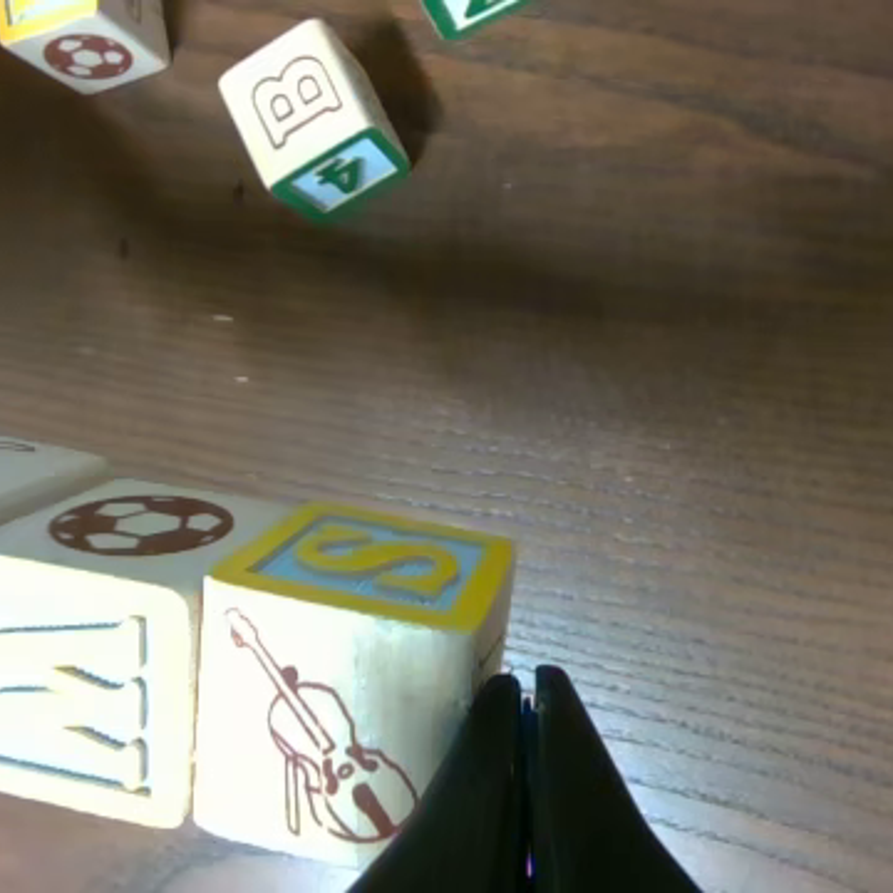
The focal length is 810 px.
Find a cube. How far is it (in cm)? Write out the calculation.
Location: (316, 127)
Edges: (249, 156), (374, 93)
Size in the image = sqrt((374 - 249)**2 + (156 - 93)**2) = 140 px
Physical size ~ 3.2 cm
Depth = focal length * physical size / size in the image = 810 * 3.2 / 140 = 18.5 cm
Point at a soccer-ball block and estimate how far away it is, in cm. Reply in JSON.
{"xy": [78, 584], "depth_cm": 8.7}
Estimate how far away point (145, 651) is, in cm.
8.6
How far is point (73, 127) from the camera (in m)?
0.228
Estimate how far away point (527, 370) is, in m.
0.201
